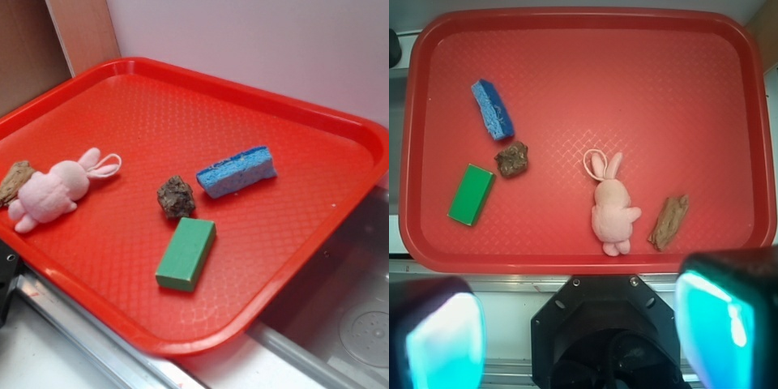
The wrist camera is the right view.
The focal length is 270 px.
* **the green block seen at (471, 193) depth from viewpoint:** 27.7 cm
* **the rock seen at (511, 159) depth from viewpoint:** 27.1 cm
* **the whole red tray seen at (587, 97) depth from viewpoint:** 30.3 cm
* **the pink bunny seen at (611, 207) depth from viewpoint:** 26.3 cm
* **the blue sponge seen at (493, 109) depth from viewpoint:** 27.0 cm
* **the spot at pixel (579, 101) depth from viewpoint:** 30.2 cm
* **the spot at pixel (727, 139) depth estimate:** 30.4 cm
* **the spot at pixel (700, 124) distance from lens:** 30.5 cm
